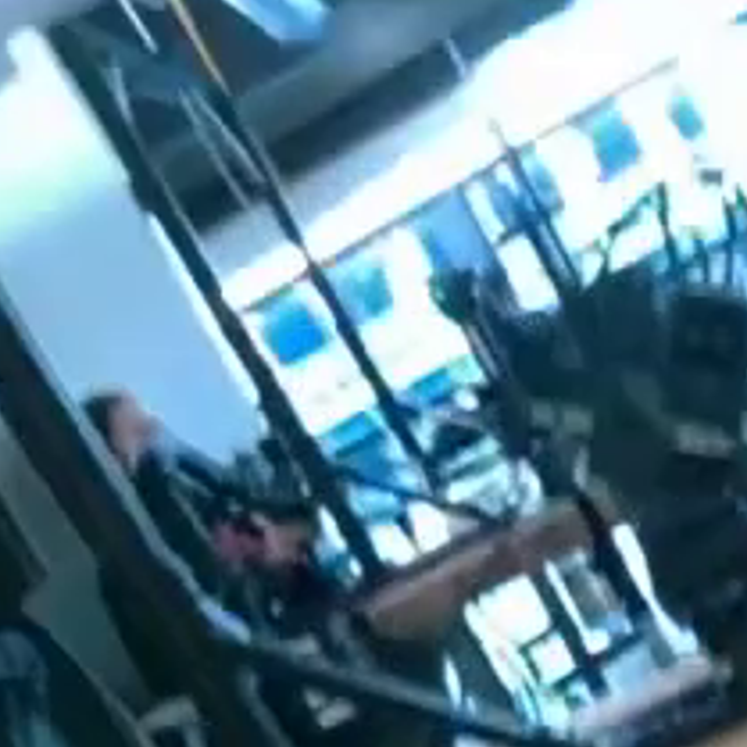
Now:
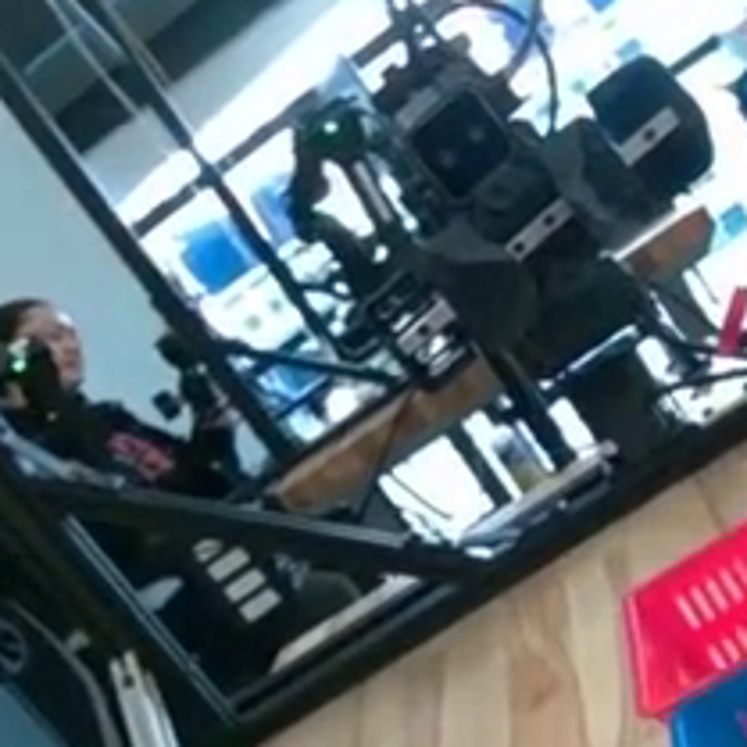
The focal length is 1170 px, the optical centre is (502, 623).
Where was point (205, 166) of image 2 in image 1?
[311, 263]
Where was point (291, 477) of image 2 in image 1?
[384, 598]
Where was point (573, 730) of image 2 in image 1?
out of view
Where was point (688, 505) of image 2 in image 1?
out of view
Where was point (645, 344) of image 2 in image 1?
out of view
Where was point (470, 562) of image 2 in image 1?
out of view
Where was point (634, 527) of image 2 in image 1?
out of view
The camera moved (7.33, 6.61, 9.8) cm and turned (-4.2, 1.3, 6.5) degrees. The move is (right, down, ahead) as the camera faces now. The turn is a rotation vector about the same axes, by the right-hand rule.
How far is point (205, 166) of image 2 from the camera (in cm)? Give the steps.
In image 1: (311, 263)
Lens distortion: small
With the camera's turn undone = (311, 263) rotated by (4.2, -1.3, -6.5) degrees = (233, 192)
Parallax in x = 233 - 205 = 28 px
Pixels from centre = 233 - 502 = -269 px
Depth = (focal length * move right - pixels from centre * move ahead) / parallax = (1170 * 7.33 - (-269) * 9.8) / 28 = (8576.1 - (-2636.2)) / 28 = 11212.3 / 28 = 400.4 cm
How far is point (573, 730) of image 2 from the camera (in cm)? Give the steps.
In image 1: out of view, so can't triangulate
Depth by eye ~ 54.9 cm
